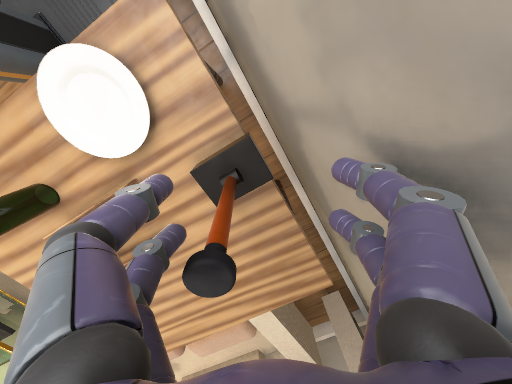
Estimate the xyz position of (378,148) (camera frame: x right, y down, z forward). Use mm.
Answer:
(86, -31, 134)

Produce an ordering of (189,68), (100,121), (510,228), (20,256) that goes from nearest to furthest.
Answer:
(510,228)
(189,68)
(100,121)
(20,256)

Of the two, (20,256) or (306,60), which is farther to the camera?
(20,256)

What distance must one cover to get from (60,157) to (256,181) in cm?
43.4

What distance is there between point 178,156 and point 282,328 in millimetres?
1128

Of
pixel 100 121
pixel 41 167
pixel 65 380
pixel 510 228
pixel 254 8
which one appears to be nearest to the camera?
pixel 65 380

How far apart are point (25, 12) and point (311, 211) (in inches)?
65.80

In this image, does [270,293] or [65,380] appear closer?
[65,380]

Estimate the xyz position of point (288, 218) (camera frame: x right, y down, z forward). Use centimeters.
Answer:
(8.6, 7.0, 50.5)

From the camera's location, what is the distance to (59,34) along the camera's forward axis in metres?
0.787

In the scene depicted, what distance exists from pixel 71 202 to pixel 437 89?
652 millimetres

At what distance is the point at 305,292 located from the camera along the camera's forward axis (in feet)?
2.058

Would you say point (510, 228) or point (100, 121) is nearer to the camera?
point (510, 228)

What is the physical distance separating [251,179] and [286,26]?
0.253 m

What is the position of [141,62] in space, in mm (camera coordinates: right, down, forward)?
(-212, -239, 351)

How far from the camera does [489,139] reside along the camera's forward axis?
0.064 metres

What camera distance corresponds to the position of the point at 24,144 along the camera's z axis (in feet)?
1.323

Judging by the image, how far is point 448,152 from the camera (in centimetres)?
8.2

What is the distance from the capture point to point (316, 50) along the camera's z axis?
145mm

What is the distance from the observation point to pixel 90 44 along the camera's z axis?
33.8cm

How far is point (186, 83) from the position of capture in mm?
368

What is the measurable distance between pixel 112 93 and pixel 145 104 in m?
0.065

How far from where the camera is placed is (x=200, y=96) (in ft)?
1.241
